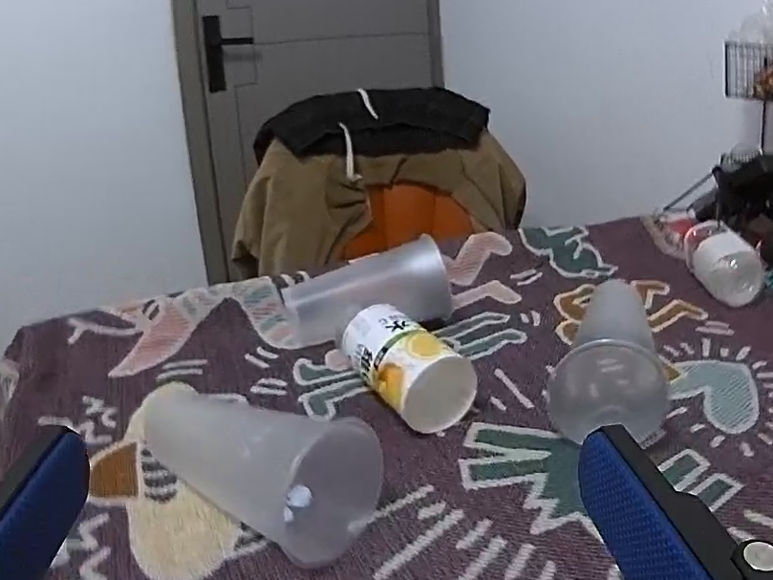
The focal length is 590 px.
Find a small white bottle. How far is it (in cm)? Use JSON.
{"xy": [719, 254], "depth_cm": 53.2}
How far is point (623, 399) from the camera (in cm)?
35.8
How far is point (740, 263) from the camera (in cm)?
51.6
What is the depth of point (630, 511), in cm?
8.6
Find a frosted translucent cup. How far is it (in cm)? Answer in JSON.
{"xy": [609, 379], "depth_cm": 35.9}
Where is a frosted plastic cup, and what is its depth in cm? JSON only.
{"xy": [301, 479], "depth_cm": 28.3}
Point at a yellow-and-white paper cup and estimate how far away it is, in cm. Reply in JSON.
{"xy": [412, 371], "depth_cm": 39.7}
